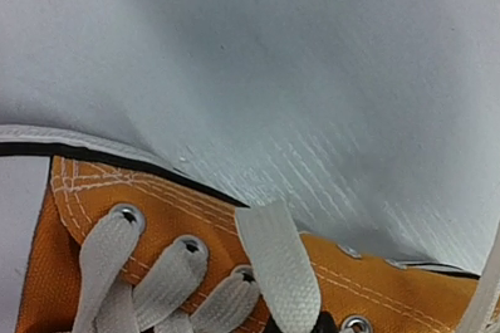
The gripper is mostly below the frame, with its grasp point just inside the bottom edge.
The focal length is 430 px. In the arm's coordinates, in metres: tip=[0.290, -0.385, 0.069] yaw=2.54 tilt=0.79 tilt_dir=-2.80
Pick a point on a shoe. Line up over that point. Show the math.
Shoe: pixel (107, 285)
Where the gripper would land: (217, 272)
Error right in the picture ≈ -0.044 m
Error up in the picture ≈ 0.010 m (measured parallel to the ground, though from here the point appears below the landing spot)
Picture right, in the arm's axes = (cos(yaw), sin(yaw)) = (cos(2.54), sin(2.54)) = (-0.824, 0.566)
Picture up, in the arm's axes = (-sin(yaw), cos(yaw)) = (-0.566, -0.824)
Move = error right · picture right + error up · picture up = -0.044 · (-0.824, 0.566) + 0.010 · (-0.566, -0.824) = (0.031, -0.033) m
Goal = tip + move = (0.290, -0.385) + (0.031, -0.033) = (0.321, -0.418) m
Length of the move = √(0.031² + (-0.033)²) = 0.045 m
Already lined up (within 0.02 m)? 0.045 ≥ 0.02, so no
